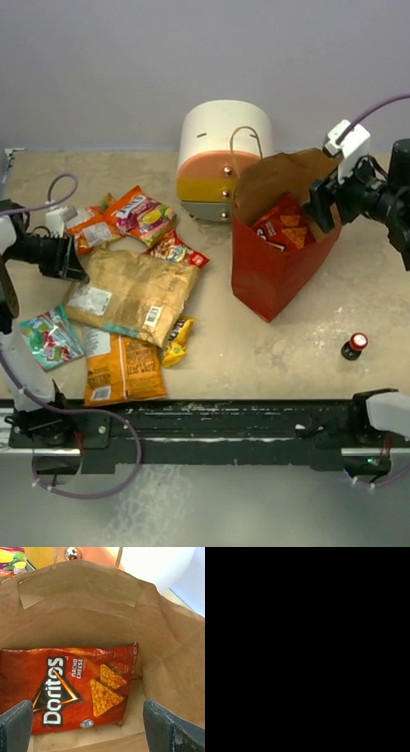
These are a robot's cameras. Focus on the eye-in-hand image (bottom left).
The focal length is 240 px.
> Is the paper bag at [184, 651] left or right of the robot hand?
right
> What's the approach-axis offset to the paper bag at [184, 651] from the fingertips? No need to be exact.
around 0.16 m
